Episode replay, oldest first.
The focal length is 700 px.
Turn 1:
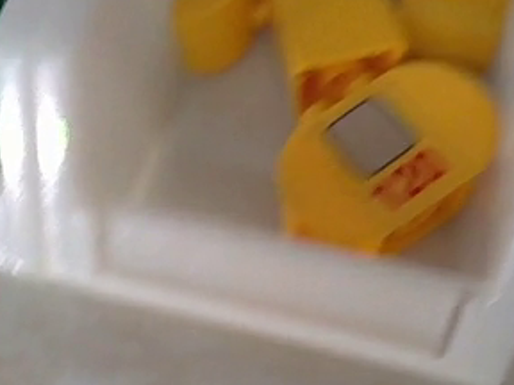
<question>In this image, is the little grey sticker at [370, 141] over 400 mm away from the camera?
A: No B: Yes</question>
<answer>A</answer>
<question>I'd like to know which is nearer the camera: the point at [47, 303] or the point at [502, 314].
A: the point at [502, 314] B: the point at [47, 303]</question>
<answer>A</answer>
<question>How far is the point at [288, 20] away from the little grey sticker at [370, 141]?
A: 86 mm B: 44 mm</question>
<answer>B</answer>
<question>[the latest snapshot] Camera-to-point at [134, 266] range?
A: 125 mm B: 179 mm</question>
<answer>B</answer>
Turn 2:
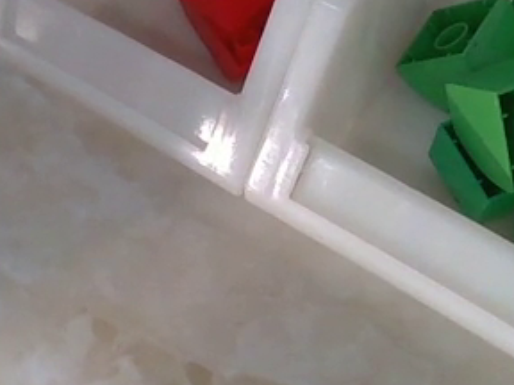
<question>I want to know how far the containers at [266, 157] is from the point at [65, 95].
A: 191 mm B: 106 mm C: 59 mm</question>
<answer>B</answer>
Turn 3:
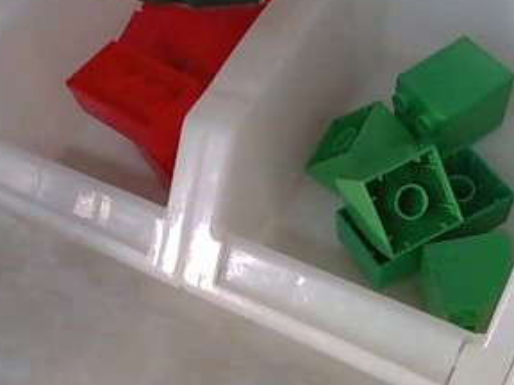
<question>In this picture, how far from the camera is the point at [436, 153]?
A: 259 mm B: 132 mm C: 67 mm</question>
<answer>A</answer>
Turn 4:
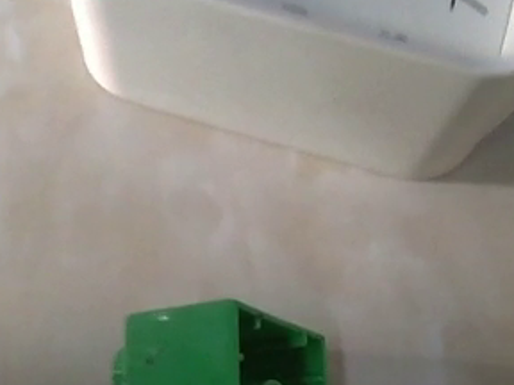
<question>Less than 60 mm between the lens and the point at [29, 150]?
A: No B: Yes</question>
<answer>A</answer>
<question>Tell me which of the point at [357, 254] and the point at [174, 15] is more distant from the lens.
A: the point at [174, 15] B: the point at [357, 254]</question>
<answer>B</answer>
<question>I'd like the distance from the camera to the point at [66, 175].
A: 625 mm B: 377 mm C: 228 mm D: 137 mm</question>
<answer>D</answer>
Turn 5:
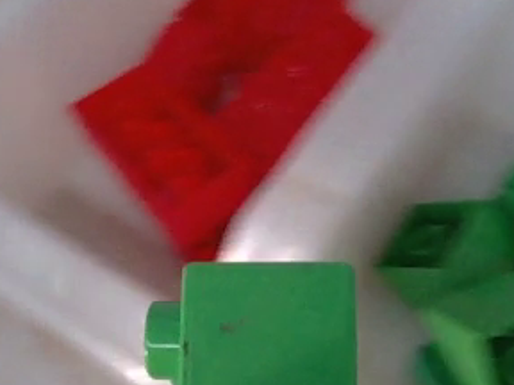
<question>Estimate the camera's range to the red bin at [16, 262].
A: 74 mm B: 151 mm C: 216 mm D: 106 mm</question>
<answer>C</answer>
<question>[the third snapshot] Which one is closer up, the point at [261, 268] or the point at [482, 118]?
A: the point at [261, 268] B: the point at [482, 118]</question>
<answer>A</answer>
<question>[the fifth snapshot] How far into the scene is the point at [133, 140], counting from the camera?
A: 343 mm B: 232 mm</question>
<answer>B</answer>
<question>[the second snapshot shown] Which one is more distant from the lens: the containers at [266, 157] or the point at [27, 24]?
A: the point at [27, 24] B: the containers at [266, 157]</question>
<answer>A</answer>
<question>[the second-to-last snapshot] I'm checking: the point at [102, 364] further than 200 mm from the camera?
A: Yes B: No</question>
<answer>B</answer>
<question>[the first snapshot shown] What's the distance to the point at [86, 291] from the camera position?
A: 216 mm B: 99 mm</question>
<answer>A</answer>
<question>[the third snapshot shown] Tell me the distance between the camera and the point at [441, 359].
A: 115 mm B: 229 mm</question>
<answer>B</answer>
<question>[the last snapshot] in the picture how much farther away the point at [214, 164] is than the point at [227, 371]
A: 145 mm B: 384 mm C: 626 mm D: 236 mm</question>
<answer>A</answer>
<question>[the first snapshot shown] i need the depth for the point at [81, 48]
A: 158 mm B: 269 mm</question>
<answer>A</answer>
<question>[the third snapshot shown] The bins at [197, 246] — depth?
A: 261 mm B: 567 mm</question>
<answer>A</answer>
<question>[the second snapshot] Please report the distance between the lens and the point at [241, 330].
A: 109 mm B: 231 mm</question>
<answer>B</answer>
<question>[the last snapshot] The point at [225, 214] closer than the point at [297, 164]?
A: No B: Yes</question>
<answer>A</answer>
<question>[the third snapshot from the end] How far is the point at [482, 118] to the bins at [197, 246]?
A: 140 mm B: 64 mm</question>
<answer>A</answer>
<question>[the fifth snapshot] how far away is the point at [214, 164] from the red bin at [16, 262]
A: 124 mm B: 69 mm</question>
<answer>B</answer>
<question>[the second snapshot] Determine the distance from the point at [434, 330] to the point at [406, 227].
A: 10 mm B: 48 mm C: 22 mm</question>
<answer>B</answer>
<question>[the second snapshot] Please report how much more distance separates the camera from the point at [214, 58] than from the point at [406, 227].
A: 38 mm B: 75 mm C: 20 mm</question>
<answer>B</answer>
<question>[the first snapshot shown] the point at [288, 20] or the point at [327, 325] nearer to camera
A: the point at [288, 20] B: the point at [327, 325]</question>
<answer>B</answer>
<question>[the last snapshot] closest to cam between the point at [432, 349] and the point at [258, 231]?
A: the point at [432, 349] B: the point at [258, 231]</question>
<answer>B</answer>
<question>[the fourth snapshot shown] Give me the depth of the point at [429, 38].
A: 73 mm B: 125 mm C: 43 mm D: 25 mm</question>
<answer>B</answer>
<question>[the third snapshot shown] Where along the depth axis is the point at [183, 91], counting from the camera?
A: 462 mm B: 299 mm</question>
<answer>B</answer>
